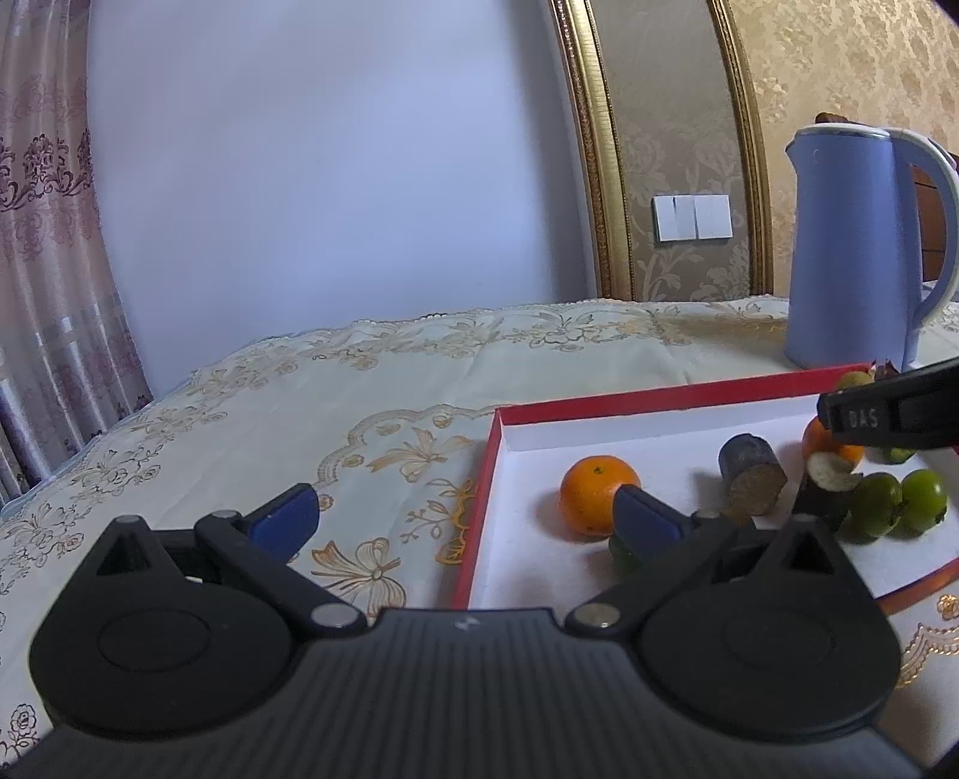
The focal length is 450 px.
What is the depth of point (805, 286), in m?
0.320
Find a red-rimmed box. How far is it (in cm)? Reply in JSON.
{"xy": [479, 508], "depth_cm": 21.8}
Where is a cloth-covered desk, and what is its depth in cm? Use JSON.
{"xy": [270, 420], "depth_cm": 43.6}
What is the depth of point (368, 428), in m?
0.384
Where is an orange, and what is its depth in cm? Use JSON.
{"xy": [593, 490], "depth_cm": 20.9}
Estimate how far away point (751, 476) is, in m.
0.192
